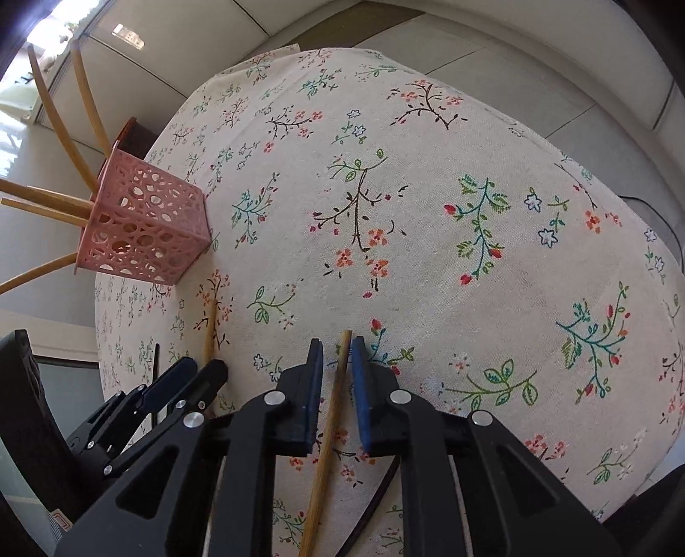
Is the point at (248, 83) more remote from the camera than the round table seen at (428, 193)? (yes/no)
Yes.
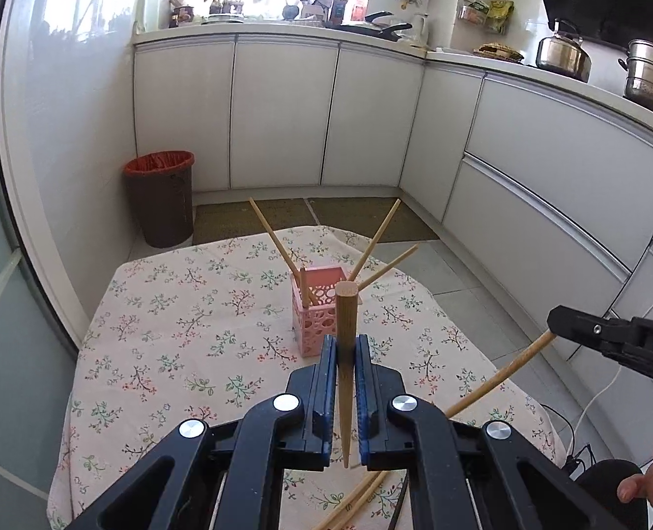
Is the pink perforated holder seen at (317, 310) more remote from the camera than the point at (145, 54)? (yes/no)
No.
